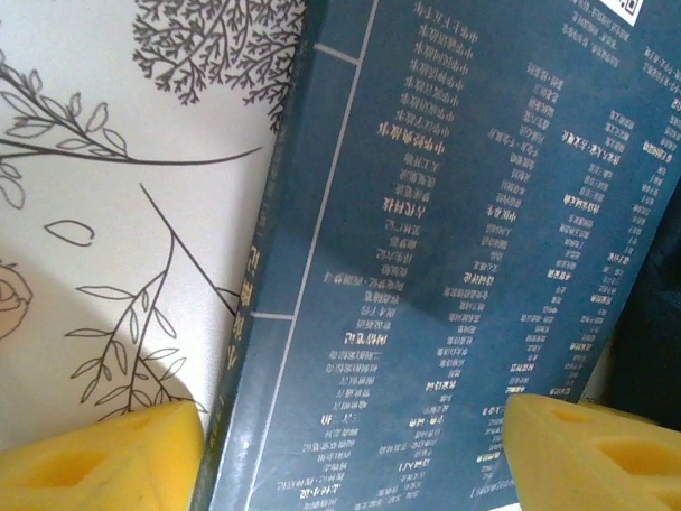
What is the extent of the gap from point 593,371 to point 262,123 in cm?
13.8

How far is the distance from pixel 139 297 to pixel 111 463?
0.03 meters

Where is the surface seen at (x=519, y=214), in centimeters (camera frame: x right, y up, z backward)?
(4.5, 1.0, -10.8)

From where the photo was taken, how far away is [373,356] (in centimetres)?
9.9

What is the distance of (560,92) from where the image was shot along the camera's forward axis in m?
0.10

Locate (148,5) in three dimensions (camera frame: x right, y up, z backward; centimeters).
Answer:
(-3.1, 4.0, -6.9)

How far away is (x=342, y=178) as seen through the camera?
83mm

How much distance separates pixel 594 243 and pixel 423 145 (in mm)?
72

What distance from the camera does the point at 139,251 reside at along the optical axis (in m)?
0.08

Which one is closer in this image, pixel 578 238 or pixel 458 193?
pixel 458 193

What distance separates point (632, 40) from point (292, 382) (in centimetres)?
11.8

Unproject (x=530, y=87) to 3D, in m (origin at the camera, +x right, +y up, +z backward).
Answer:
(0.043, 0.038, -0.098)

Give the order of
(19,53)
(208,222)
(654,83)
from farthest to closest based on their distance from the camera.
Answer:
(654,83), (208,222), (19,53)

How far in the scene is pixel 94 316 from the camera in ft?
0.26

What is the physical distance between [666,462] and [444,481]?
72 mm

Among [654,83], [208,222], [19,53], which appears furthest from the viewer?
[654,83]

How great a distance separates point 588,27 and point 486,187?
45 mm

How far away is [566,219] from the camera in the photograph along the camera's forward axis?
0.12 meters

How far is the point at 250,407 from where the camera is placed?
8.8 cm

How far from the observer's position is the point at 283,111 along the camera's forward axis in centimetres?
8.3

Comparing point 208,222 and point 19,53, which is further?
point 208,222

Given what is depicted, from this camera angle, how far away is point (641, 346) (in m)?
0.15
